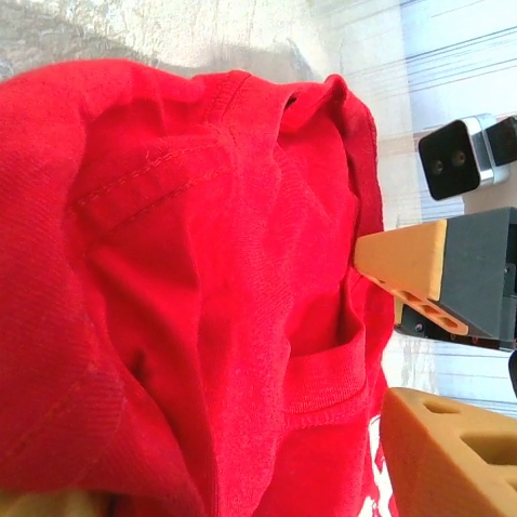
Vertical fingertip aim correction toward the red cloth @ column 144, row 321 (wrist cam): up
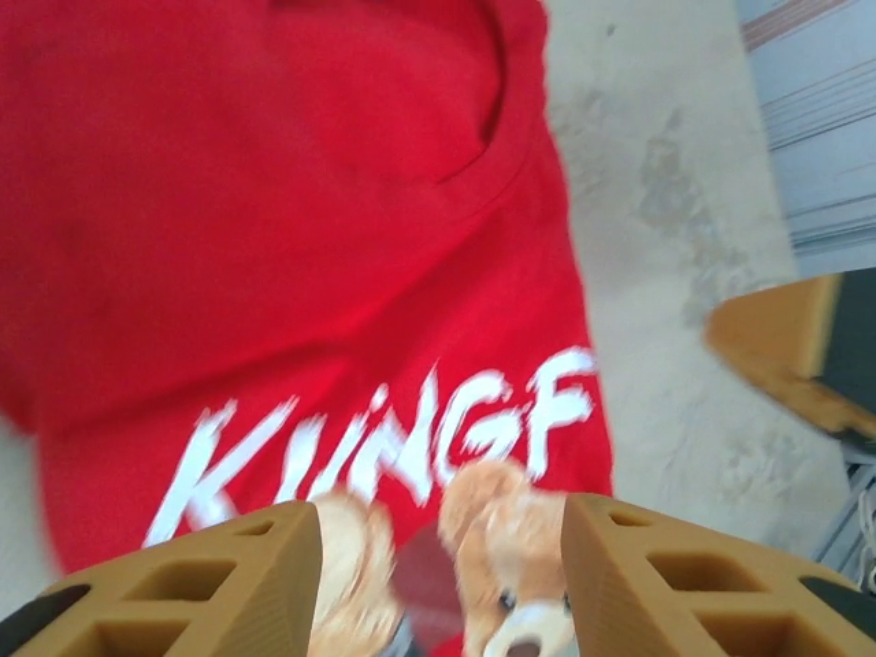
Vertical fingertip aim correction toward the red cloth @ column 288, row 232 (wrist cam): up
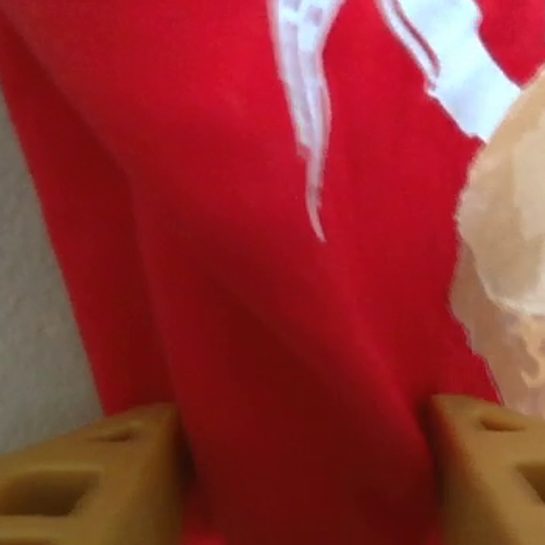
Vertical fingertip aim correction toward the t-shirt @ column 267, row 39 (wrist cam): up
